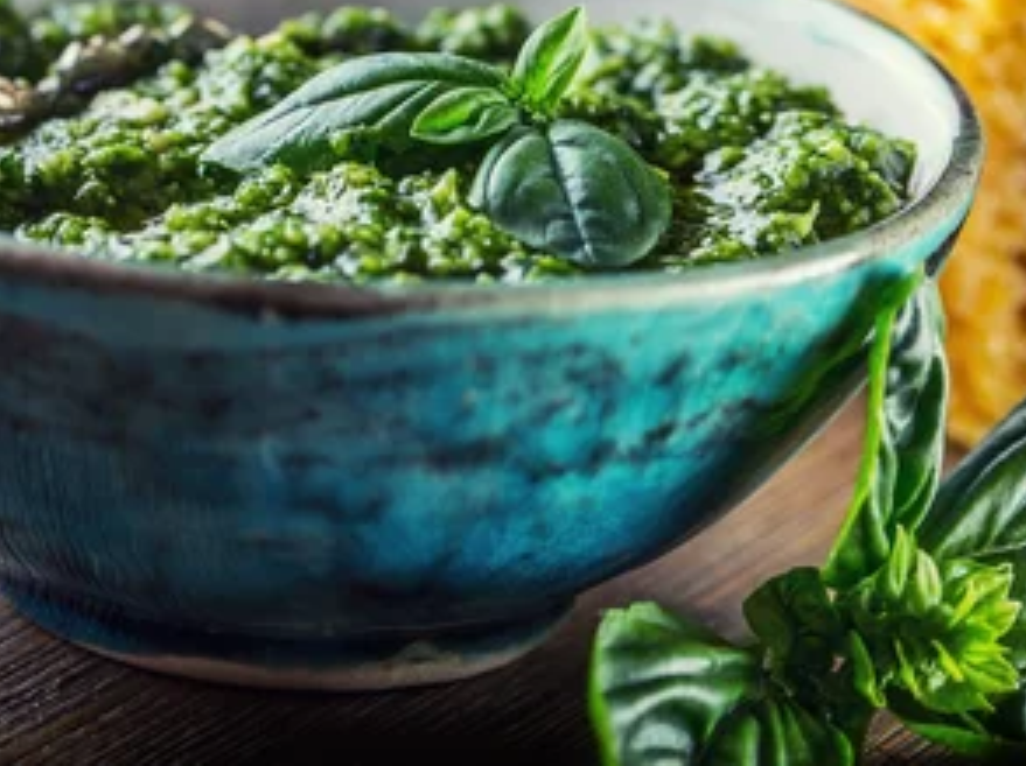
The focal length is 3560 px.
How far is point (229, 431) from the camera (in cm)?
29.2
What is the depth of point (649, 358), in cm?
29.4
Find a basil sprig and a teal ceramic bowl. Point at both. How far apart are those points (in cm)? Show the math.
Basil sprig: pixel (484, 113), depth: about 32.1 cm
Teal ceramic bowl: pixel (288, 389), depth: about 28.8 cm
Gap in the image plane: about 3.0 cm
Depth gap = 32.1 - 28.8 = 3.3 cm
Straight-line distance = sqrt(gap in the image plane^2 + depth gap^2) = sqrt(3.0^2 + 3.3^2) = 4.5 cm
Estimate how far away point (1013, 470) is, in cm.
32.3
